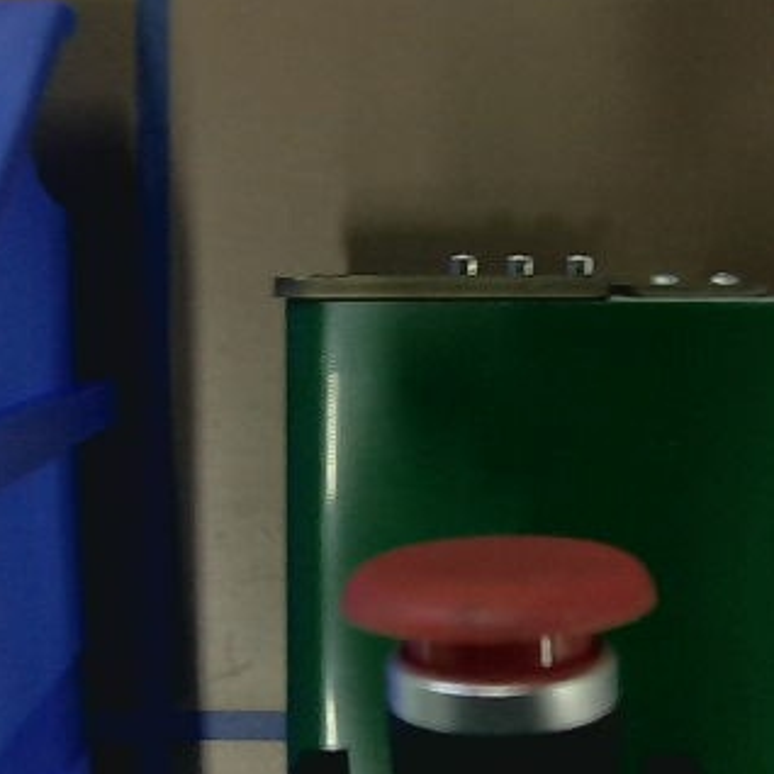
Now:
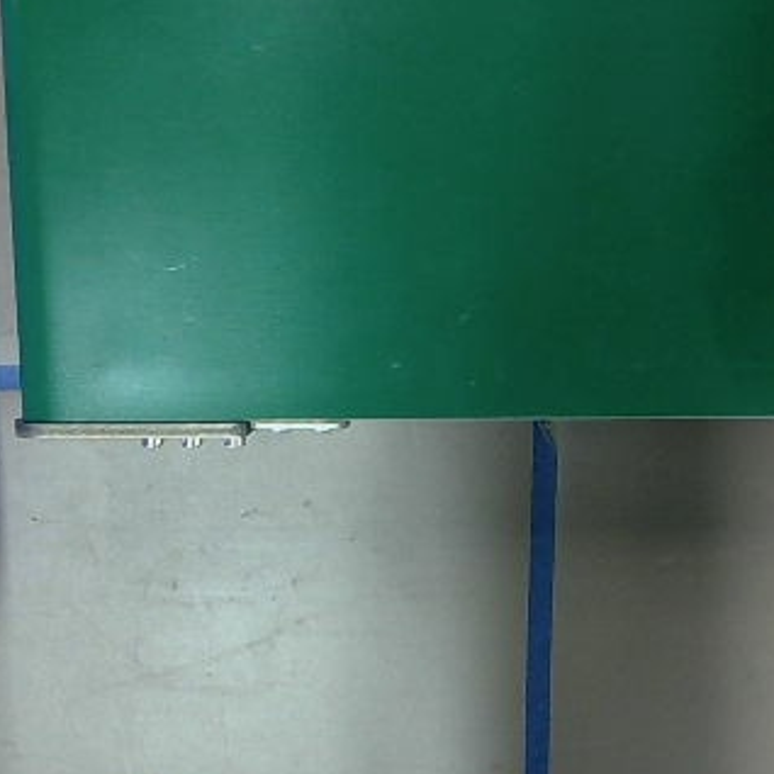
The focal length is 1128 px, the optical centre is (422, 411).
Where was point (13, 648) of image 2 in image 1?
out of view
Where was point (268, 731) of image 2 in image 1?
out of view
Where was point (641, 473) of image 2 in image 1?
out of view
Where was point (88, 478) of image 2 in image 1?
out of view
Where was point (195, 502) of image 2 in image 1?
out of view
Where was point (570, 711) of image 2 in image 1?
out of view
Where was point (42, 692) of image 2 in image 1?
out of view
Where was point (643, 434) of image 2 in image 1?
out of view
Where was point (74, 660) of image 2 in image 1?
out of view
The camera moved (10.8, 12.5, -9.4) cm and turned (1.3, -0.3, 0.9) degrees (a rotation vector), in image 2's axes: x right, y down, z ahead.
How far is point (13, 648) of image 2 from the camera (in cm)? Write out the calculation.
Match in image 1: out of view, so can't triangulate
Depth ≈ 46.8 cm
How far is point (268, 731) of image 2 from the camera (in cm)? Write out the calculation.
Match in image 1: out of view, so can't triangulate
Depth ≈ 47.2 cm
